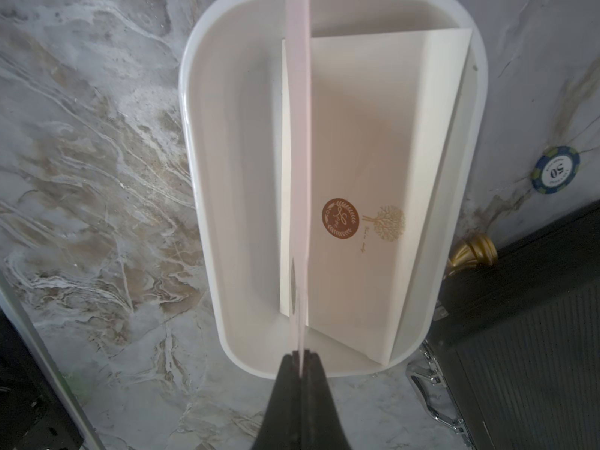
> What's the lateral misalignment of the black briefcase relative to the jaws?
Right: 20.8cm.
> my fingertips and the poker chip: how far apart?
27.6cm.
> How much further along its pointing direction must the tool tip go to reach the level of the black briefcase?
9.0cm.
